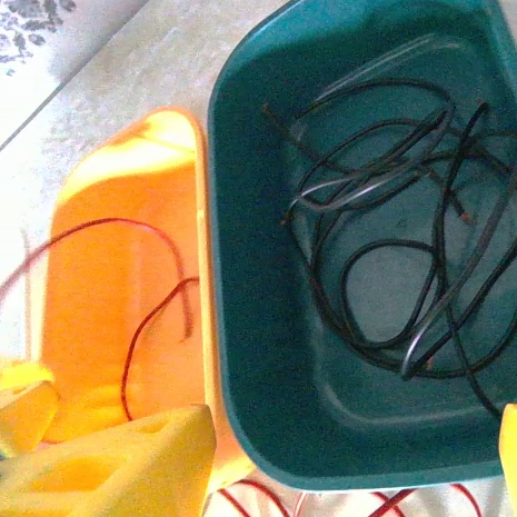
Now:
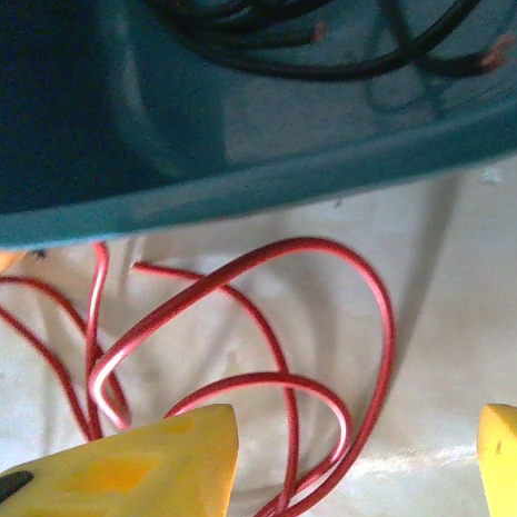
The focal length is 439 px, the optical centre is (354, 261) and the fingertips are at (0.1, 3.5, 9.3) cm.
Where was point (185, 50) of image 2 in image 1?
[359, 358]
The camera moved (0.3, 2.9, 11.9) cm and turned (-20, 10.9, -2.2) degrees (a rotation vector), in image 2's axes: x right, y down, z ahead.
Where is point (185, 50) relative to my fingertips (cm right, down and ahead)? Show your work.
Match in image 1: (359, 358)
Lens distortion: small
Corrected for the turn = (359, 358) rotated by (20, -10.9, 2.2) degrees = (274, 201)
Disparity in y = 201 − 50 = 151 px
Pixels from centre = 201 − 261 = -60 px
Depth = (focal length × move down − pixels from centre × move ahead) ÷ disparity = (439 × 2.9 − (-60) × 11.9) ÷ 151 = (1273.1 − (-714)) ÷ 151 = 1987.1 ÷ 151 = 13.2 cm
Right of the camera = (x − centre x) × depth ÷ focal length = (185 − 354) × 13.2 ÷ 439 = -5.1 cm
Down from the camera = (y − centre y) × depth ÷ focal length = (50 − 261) × 13.2 ÷ 439 = -6.3 cm
Offset = (right, down, depth) − fingertips = (-5.1, -6.3, 13.2) − (0.1, 3.5, 9.3) = (-5.2, -9.8, 3.9) cm
Between the fingers? no
